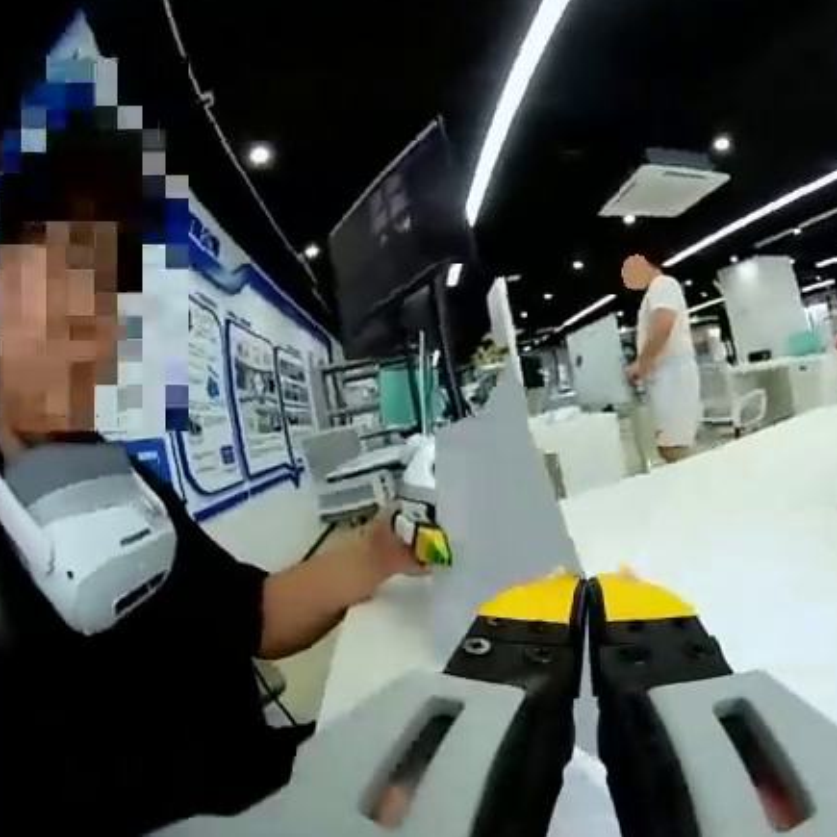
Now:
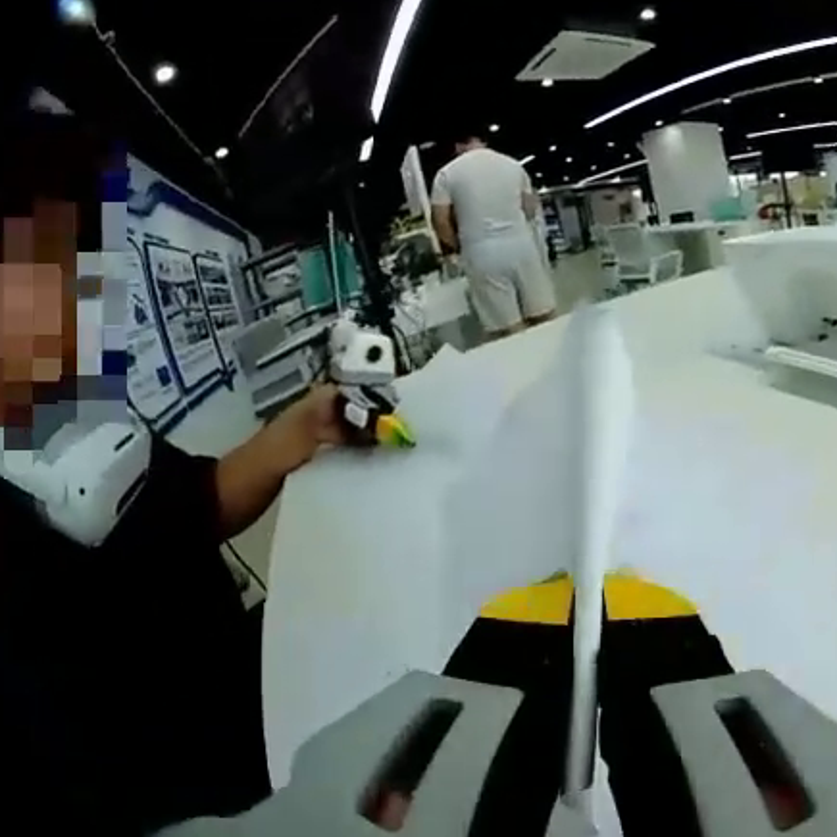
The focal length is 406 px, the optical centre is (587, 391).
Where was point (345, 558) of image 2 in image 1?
hidden
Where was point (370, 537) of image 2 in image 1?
hidden
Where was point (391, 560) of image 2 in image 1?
hidden
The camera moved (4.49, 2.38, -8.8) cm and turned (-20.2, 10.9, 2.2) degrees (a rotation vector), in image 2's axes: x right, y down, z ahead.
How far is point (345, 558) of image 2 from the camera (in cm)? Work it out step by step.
In image 1: hidden, so can't triangulate
Depth ≈ 31.1 cm
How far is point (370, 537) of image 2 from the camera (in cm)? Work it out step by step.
In image 1: hidden, so can't triangulate
Depth ≈ 34.1 cm
